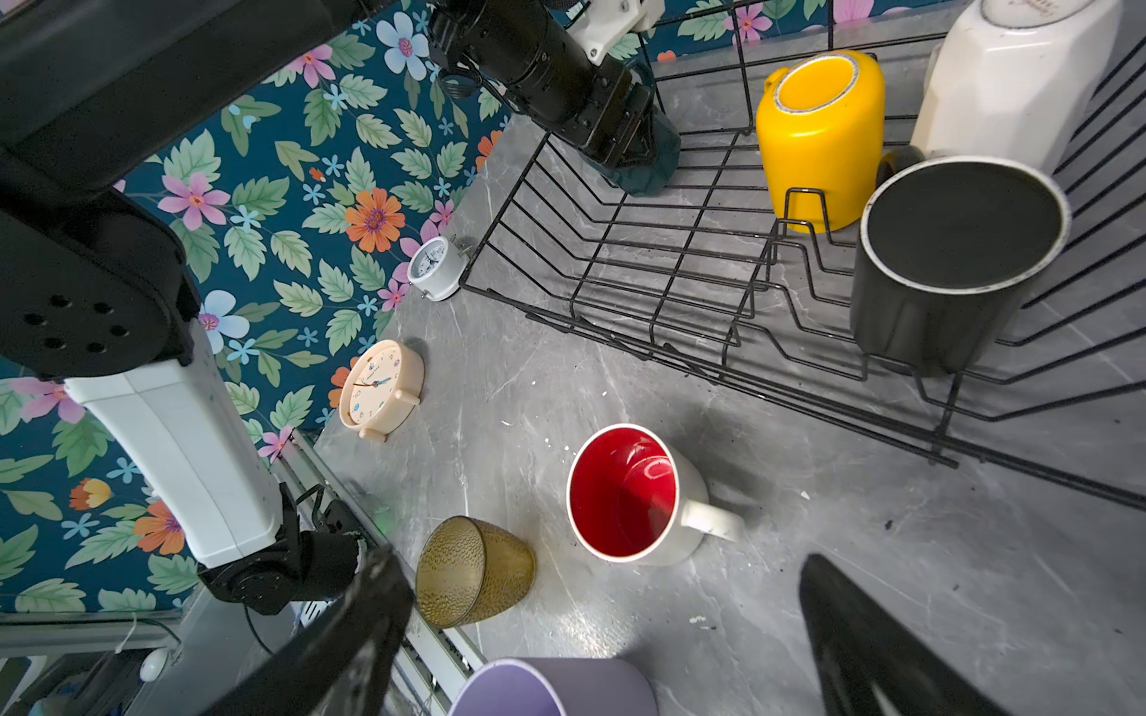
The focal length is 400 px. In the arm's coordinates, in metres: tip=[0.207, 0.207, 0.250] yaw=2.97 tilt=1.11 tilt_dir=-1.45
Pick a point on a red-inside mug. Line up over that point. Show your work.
Red-inside mug: pixel (642, 515)
Where the gripper would land: (772, 600)
Gap right in the picture ≈ -0.085 m
Gap up in the picture ≈ 0.056 m
Picture right, in the arm's axes = (cos(yaw), sin(yaw)) = (cos(2.97), sin(2.97)) = (-0.985, 0.171)
Picture up, in the arm's axes = (-sin(yaw), cos(yaw)) = (-0.171, -0.985)
Move = gap right * picture right + gap up * picture up = -0.085 * (-0.985, 0.171) + 0.056 * (-0.171, -0.985) = (0.074, -0.070) m
Target = tip + move = (0.207, 0.207) + (0.074, -0.070) = (0.281, 0.137) m
Length of the move = sqrt(0.074^2 + (-0.070)^2) = 0.102 m
Lined up already (within 0.02 m)? 0.102 >= 0.02, so no
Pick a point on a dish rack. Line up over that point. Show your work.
Dish rack: pixel (682, 277)
Where the gripper would land: (772, 600)
Gap right in the picture ≈ -0.023 m
Gap up in the picture ≈ 0.264 m
Picture right, in the arm's axes = (cos(yaw), sin(yaw)) = (cos(2.97), sin(2.97)) = (-0.985, 0.171)
Picture up, in the arm's axes = (-sin(yaw), cos(yaw)) = (-0.171, -0.985)
Move = gap right * picture right + gap up * picture up = -0.023 * (-0.985, 0.171) + 0.264 * (-0.171, -0.985) = (-0.022, -0.264) m
Target = tip + move = (0.207, 0.207) + (-0.022, -0.264) = (0.185, -0.057) m
Length of the move = sqrt((-0.022)^2 + (-0.264)^2) = 0.265 m
Lined up already (within 0.02 m)? 0.265 >= 0.02, so no
